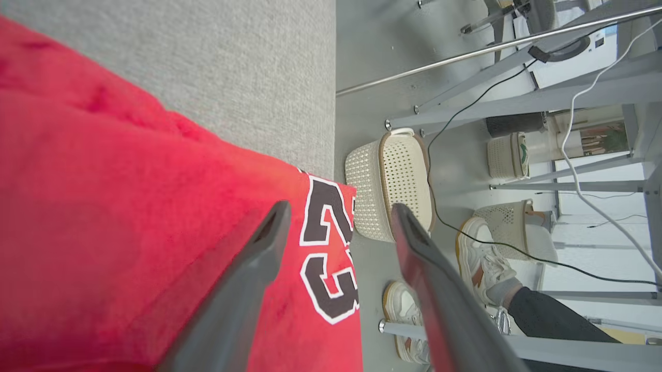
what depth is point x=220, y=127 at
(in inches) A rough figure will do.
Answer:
5in
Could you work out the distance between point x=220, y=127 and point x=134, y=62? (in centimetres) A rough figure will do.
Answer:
5cm
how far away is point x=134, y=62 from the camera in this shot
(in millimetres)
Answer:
107mm
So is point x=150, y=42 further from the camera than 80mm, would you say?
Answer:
yes
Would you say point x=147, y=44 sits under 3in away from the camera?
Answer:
no
